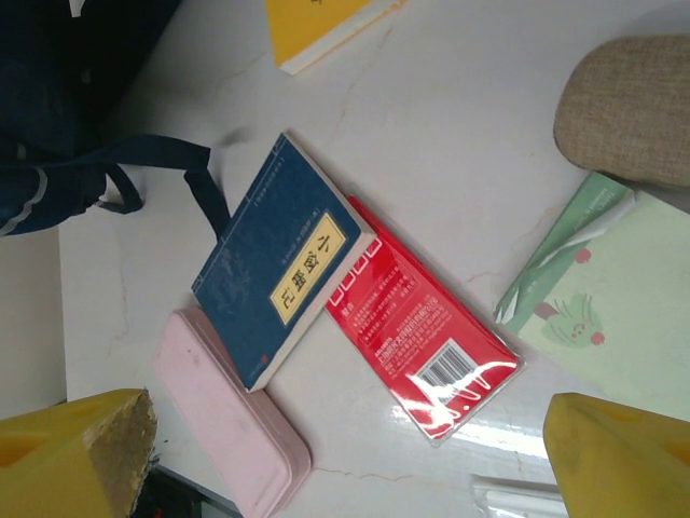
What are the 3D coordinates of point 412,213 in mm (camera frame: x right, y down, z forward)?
(47, -31, 285)

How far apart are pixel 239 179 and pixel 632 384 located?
328mm

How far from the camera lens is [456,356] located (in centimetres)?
26.1

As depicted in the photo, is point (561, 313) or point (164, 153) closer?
point (561, 313)

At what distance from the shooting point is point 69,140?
0.354 metres

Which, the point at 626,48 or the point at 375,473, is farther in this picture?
the point at 375,473

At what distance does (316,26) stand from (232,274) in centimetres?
21.4

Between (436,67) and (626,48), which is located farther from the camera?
(436,67)

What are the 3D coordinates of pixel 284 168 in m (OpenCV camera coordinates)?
(-0.047, -0.072, 0.341)

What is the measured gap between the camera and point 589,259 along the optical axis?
204 mm

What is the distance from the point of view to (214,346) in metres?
0.392

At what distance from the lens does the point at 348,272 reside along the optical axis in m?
0.308

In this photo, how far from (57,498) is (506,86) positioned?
266 millimetres

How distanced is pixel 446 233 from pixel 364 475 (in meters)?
0.191

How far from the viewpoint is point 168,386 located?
425mm

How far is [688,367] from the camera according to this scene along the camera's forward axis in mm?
189

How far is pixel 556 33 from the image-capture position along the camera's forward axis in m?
0.228
